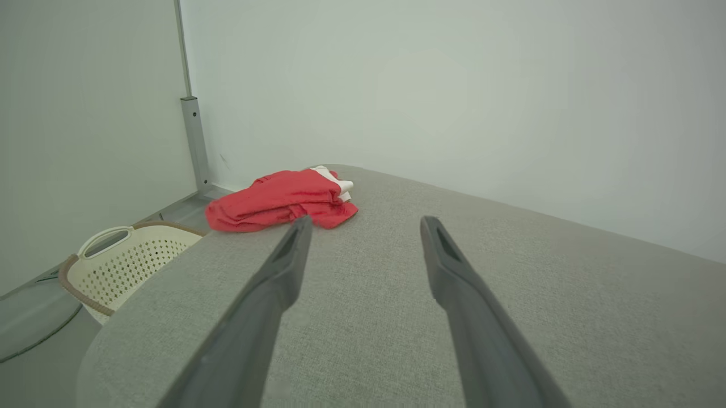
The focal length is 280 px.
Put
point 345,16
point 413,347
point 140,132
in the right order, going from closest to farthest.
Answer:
point 413,347
point 345,16
point 140,132

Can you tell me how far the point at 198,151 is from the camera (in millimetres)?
851

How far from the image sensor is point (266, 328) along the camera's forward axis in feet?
0.228

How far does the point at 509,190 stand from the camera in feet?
2.165

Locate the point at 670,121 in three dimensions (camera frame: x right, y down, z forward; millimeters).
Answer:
(606, -145, 510)

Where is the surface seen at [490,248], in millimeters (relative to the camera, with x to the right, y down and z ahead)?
(166, 69, 356)

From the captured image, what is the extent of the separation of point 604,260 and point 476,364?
43.9cm

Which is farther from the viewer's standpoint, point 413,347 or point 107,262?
point 107,262

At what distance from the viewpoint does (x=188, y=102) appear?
2.519 feet

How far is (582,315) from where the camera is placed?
0.908 ft

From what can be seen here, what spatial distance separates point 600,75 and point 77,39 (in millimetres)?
1034

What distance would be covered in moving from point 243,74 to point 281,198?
56.2 cm

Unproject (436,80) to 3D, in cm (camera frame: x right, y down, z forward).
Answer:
(16.6, -25.7, 61.2)

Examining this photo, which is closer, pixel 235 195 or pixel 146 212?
pixel 235 195

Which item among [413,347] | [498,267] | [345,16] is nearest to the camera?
[413,347]

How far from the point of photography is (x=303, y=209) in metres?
0.355

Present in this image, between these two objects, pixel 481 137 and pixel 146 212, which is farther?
pixel 146 212

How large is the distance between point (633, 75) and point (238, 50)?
888 mm

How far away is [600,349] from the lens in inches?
9.75

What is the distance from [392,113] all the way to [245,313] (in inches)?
25.80

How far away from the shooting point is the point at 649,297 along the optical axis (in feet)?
1.026

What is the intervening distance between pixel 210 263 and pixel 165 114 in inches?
24.84

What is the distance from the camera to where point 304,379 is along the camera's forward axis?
0.218m
